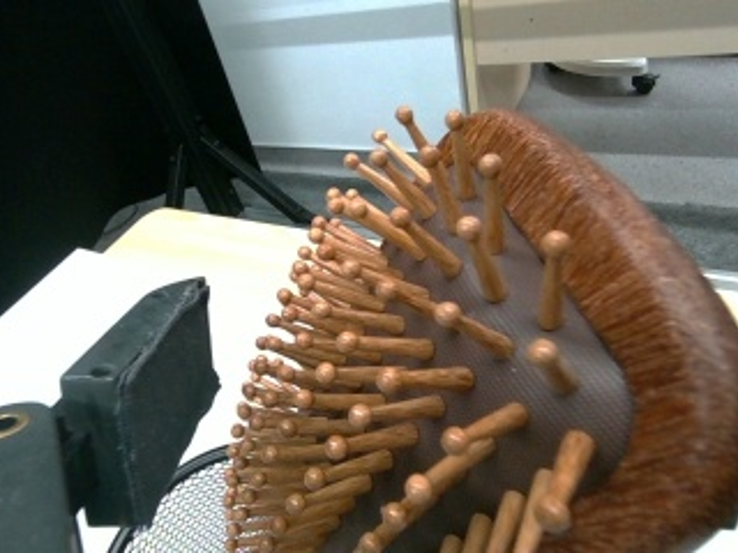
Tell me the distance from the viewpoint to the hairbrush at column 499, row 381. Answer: Around 6.4 centimeters
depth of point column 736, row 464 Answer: Around 4.6 centimeters
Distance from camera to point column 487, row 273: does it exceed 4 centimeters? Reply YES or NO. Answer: YES
